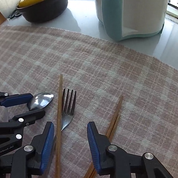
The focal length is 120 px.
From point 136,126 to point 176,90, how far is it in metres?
0.099

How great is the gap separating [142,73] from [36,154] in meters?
0.194

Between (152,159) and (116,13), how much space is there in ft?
0.584

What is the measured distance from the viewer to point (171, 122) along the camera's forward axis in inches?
6.12

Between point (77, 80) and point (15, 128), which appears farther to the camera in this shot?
point (77, 80)

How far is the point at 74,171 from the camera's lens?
0.471 ft

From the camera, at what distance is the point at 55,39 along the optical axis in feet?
0.859

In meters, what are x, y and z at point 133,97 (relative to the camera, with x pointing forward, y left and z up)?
(0.181, -0.069, -0.013)

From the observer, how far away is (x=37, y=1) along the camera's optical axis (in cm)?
24.2

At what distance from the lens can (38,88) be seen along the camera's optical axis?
20.9cm

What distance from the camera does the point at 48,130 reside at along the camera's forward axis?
0.096 meters

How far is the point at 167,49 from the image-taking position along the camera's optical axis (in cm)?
21.7

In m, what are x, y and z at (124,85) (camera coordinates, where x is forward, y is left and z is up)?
(0.192, -0.057, 0.006)

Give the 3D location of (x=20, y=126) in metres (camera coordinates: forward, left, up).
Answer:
(0.132, 0.085, -0.048)

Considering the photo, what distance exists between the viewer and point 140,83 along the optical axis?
0.620ft

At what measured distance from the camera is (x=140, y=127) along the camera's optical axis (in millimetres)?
160

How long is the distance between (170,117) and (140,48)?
13.9cm

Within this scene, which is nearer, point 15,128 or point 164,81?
point 15,128

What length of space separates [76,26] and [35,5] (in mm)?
125

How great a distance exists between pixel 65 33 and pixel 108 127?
22.5 cm

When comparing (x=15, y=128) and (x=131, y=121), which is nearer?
(x=15, y=128)

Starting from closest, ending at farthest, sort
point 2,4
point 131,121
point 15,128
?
point 15,128 → point 131,121 → point 2,4

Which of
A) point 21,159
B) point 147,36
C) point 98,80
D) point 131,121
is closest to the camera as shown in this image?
point 21,159
